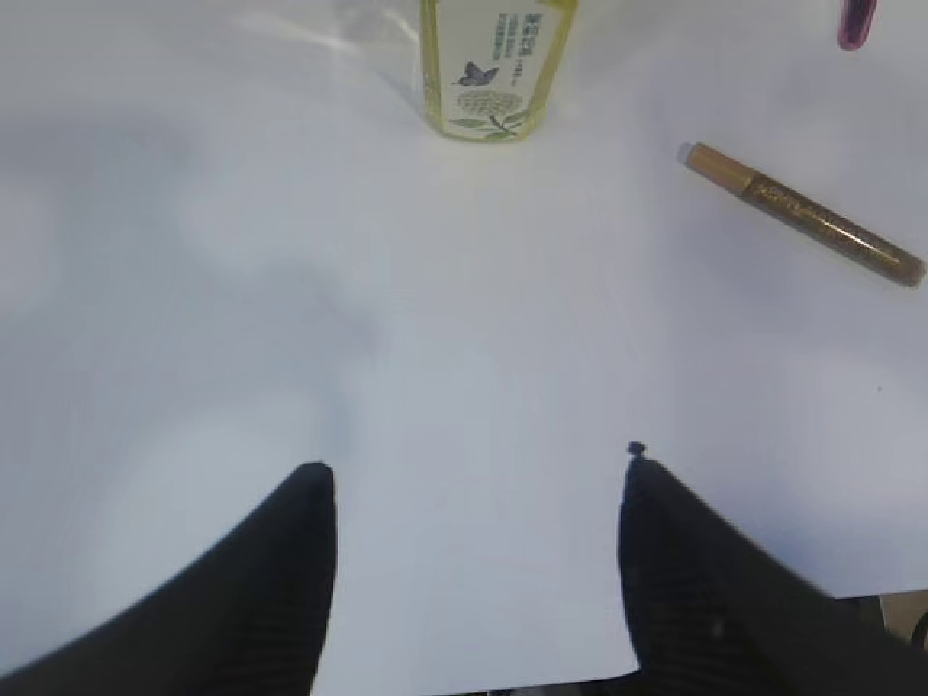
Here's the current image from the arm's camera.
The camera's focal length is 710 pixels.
The lateral correction needed for the gold glue pen near (805, 216) is to the right.
Ignoring sideways offset, the gold glue pen near (805, 216) is ahead of the fingertips along the tool axis by 25.3 cm.
In the tool frame, the up-or-down offset from the tool line to the bottle near (493, 60) is 6.9 cm up.
Ignoring sideways offset, the bottle near (493, 60) is ahead of the fingertips along the tool axis by 20.0 cm.
